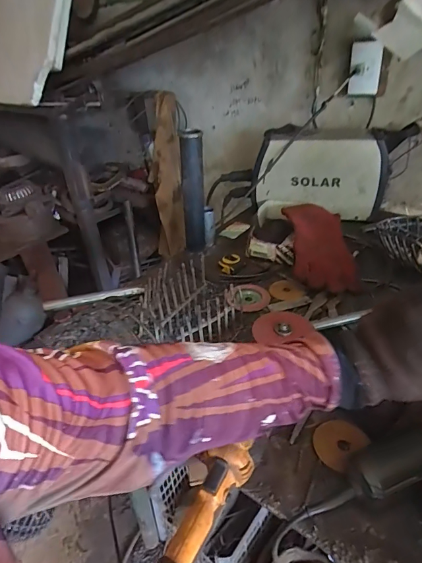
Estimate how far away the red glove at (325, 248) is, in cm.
86.9
